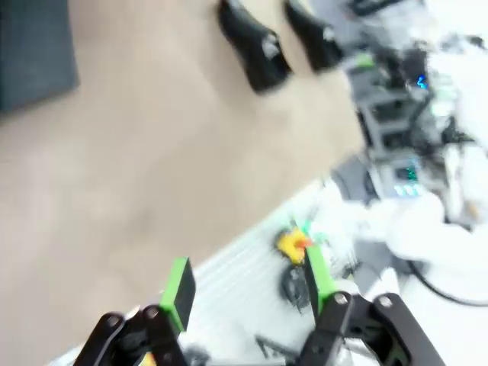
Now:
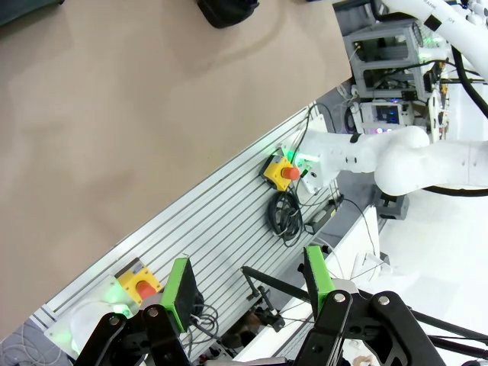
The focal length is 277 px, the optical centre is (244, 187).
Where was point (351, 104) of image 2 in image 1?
[369, 166]
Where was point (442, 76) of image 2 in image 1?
[457, 129]
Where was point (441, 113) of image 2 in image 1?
[458, 167]
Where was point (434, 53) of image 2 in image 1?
[448, 107]
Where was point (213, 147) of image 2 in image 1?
[226, 223]
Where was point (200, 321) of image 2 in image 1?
out of view
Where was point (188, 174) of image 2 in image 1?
[201, 249]
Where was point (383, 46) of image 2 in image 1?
[399, 105]
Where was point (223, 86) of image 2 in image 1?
[235, 165]
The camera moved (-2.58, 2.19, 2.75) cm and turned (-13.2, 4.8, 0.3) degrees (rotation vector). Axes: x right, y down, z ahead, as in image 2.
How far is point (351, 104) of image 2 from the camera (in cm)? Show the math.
In image 1: (369, 166)
Lens distortion: too large to triangulate
Depth ~ 248.8 cm
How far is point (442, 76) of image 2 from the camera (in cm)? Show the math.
In image 1: (457, 129)
Lens distortion: too large to triangulate
Depth ~ 214.7 cm
